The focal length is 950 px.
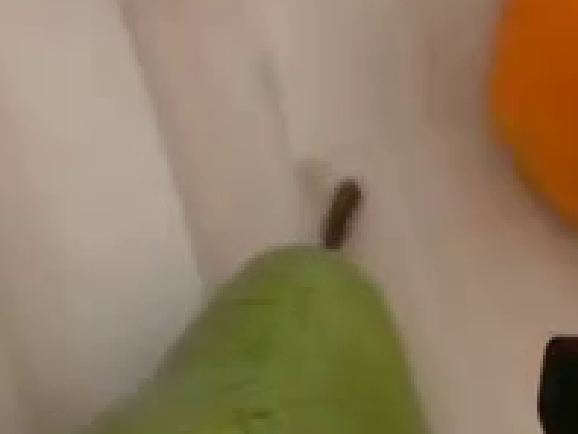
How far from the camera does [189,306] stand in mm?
169

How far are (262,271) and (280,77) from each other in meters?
0.047

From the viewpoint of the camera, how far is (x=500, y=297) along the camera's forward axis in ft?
0.577

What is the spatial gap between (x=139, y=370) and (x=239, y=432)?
67 mm

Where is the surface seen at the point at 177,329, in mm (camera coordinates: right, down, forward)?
(-20, 20, 168)

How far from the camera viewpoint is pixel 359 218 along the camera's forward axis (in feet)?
0.577

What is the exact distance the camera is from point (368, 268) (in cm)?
17.4

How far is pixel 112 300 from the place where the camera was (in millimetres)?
168

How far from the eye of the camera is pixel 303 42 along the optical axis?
181mm

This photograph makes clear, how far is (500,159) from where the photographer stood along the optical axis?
181 mm

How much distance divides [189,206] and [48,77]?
0.036 metres

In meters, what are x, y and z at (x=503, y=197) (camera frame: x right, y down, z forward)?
(0.038, -0.003, 0.179)

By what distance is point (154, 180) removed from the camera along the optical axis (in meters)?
0.173

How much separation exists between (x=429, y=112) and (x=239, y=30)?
0.038 m

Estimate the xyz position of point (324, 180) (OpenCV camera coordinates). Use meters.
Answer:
(0.006, -0.007, 0.177)

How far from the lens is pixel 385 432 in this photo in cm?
11.6

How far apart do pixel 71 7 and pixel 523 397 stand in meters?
0.108

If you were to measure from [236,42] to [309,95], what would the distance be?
0.017 meters
